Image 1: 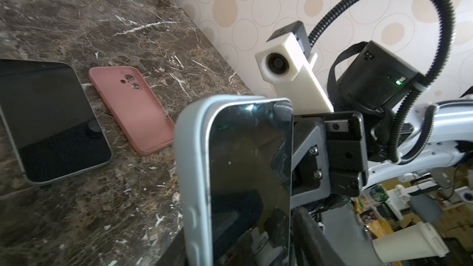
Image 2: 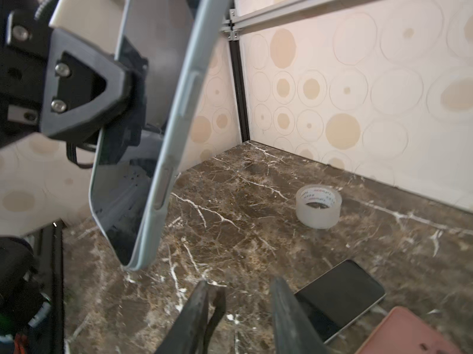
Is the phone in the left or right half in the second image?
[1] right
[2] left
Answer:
1
